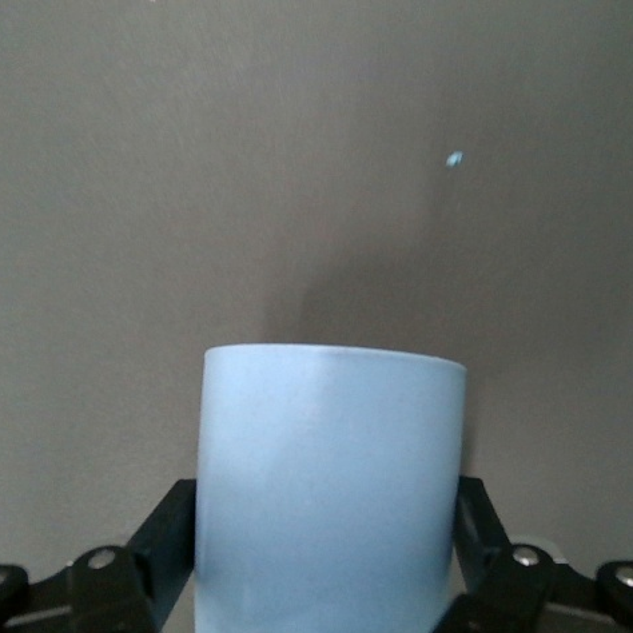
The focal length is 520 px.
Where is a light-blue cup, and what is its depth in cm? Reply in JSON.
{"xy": [330, 444], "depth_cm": 11.9}
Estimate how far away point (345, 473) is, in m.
0.119
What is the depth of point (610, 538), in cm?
24.0
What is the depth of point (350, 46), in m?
0.231
